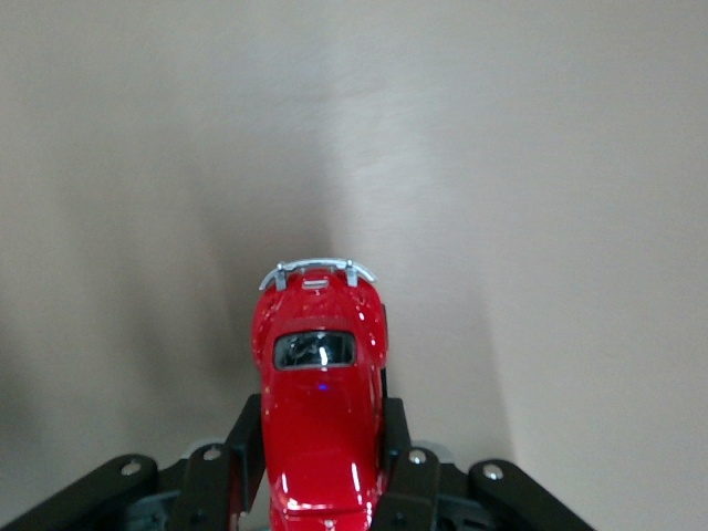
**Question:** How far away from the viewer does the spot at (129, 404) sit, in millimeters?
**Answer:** 207mm

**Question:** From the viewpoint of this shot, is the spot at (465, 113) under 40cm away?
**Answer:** yes

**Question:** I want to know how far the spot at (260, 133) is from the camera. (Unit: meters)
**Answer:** 0.193m

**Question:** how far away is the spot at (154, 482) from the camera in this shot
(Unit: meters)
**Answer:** 0.109m

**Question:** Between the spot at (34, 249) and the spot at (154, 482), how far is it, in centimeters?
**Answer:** 14.0cm

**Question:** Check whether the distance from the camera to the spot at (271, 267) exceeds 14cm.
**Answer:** yes

